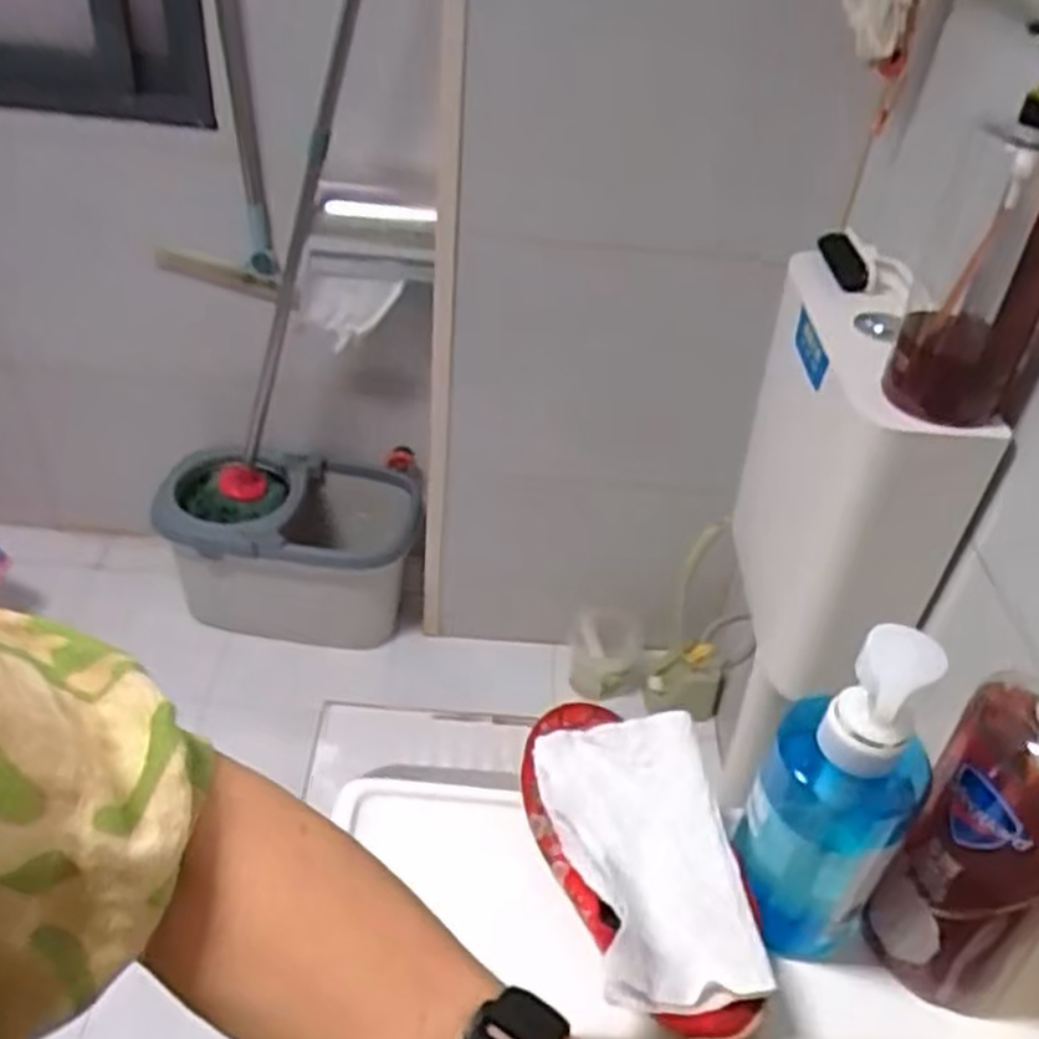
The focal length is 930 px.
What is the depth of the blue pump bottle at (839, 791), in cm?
43.0
